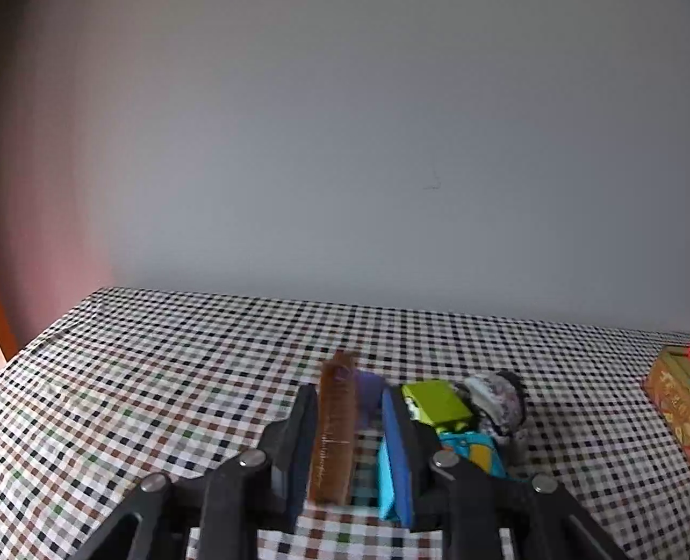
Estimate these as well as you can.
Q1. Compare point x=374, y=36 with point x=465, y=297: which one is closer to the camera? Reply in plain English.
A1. Point x=374, y=36 is in front.

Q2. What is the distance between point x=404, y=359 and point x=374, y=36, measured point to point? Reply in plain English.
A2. Around 34.2 cm.

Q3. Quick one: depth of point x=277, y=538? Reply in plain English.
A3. Somewhere near 13.4 cm.

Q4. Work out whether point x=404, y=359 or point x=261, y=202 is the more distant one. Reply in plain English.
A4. My answer is point x=261, y=202.

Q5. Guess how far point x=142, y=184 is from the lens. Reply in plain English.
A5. About 36.4 cm from the camera.

